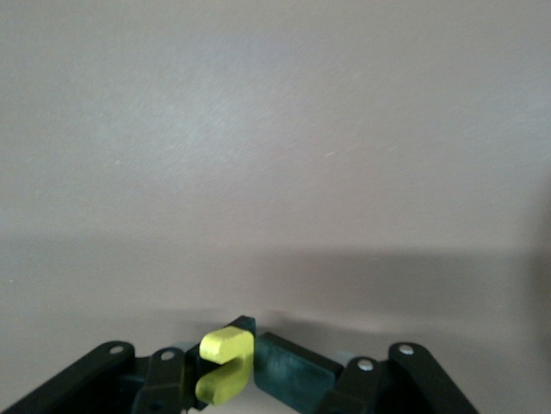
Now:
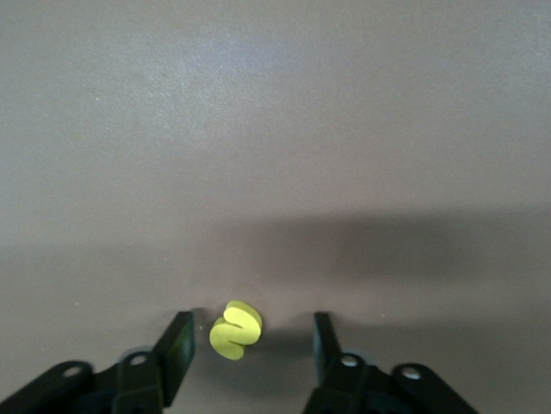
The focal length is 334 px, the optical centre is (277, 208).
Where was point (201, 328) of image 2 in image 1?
out of view
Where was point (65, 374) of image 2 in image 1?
on the gripper
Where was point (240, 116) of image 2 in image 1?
[118, 311]
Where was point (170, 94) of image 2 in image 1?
[67, 284]
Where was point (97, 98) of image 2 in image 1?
[11, 277]
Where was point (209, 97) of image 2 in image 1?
[97, 292]
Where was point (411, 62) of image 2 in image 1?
[251, 295]
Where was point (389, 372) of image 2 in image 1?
on the gripper
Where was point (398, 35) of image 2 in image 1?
[242, 273]
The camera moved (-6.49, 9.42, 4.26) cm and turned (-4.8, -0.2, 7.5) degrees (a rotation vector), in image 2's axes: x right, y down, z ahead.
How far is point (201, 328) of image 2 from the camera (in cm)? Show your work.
Match in image 1: out of view, so can't triangulate
Depth by eye ~ 16.2 cm
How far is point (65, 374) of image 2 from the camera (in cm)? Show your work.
Match in image 1: it moves with the camera, so can't triangulate
Depth by eye ~ 10.1 cm
